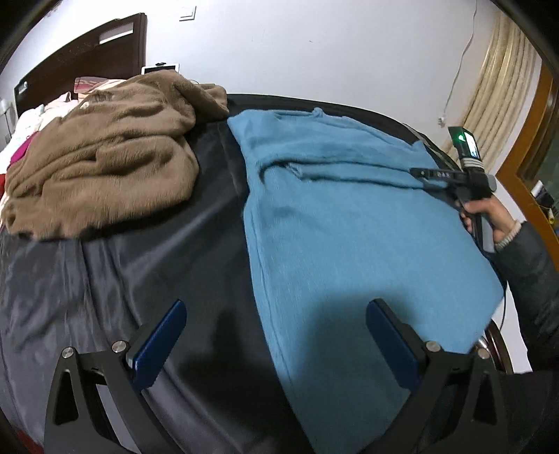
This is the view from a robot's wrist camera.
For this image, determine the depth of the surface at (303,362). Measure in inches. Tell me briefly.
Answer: The surface at (303,362) is at a depth of 4.9 inches.
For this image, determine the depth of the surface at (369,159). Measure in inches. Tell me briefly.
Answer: The surface at (369,159) is at a depth of 11.9 inches.
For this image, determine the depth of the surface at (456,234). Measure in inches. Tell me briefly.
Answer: The surface at (456,234) is at a depth of 9.9 inches.
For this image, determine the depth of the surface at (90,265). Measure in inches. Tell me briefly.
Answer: The surface at (90,265) is at a depth of 5.6 inches.
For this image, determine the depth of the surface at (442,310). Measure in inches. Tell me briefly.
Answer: The surface at (442,310) is at a depth of 6.2 inches.
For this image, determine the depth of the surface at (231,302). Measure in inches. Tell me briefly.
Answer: The surface at (231,302) is at a depth of 6.0 inches.
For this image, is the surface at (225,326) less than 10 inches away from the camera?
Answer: Yes
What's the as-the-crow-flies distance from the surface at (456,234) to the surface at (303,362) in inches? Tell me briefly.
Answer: A string stretched from the surface at (456,234) to the surface at (303,362) would measure 12.0 inches.
